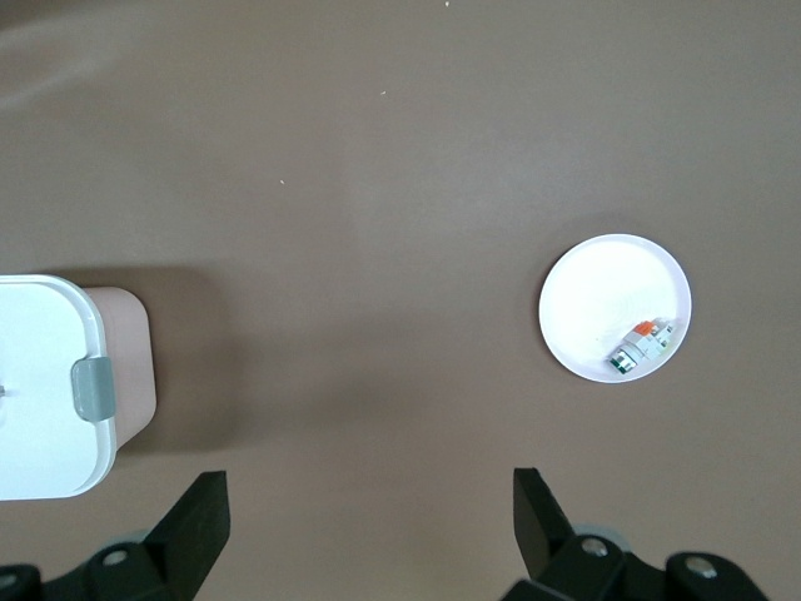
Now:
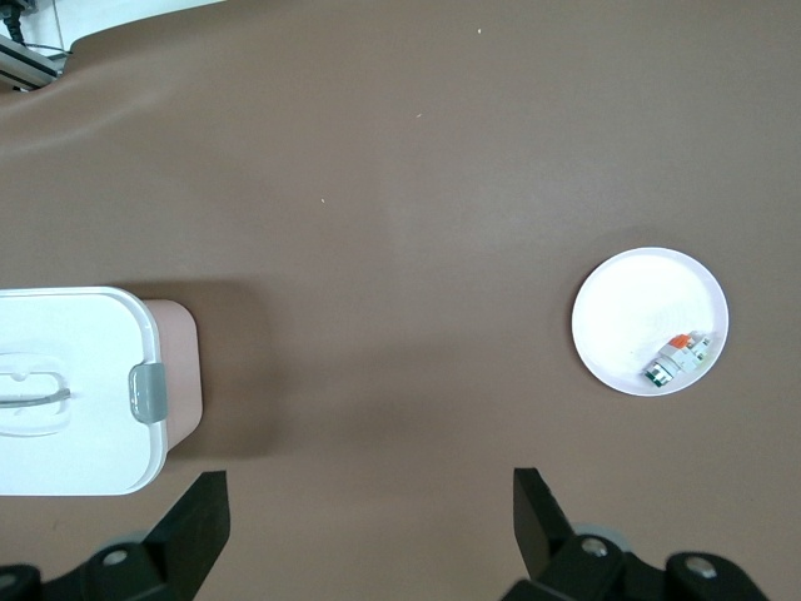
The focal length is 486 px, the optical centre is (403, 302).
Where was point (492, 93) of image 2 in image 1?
[460, 70]
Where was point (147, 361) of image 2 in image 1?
[90, 355]
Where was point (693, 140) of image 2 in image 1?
[662, 125]
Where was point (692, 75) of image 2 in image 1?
[662, 58]
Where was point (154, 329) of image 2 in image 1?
[98, 321]
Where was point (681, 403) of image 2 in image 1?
[644, 390]
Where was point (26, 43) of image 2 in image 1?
out of view
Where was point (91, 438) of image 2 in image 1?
[31, 439]
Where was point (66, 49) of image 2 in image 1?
out of view
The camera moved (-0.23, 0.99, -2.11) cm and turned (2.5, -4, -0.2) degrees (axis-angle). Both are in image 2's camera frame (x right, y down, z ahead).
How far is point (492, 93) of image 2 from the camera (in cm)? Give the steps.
Match in image 1: (460, 70)
Lens distortion: small
With the camera's turn undone = (460, 70) rotated by (-2.5, 4, 0.2) degrees = (494, 93)
Disparity in x = 494 − 492 = 2 px, too small to triangulate
Estimated depth ≈ 61.5 cm
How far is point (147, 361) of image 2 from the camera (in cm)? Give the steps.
Match in image 1: (90, 355)
Lens distortion: small
With the camera's turn undone = (90, 355) rotated by (-2.5, 4, 0.2) degrees = (134, 373)
Disparity in x = 134 − 147 = -13 px
Pixels from centre = 134 − 403 = -269 px
Depth = (focal length × move right − pixels from centre × move ahead) / disparity = (486 × (-0.23) − (-269) × (-2.11)) / (-13) = (-111.78 − 567.59) / (-13) = -679.37 / (-13) = 52.3 cm
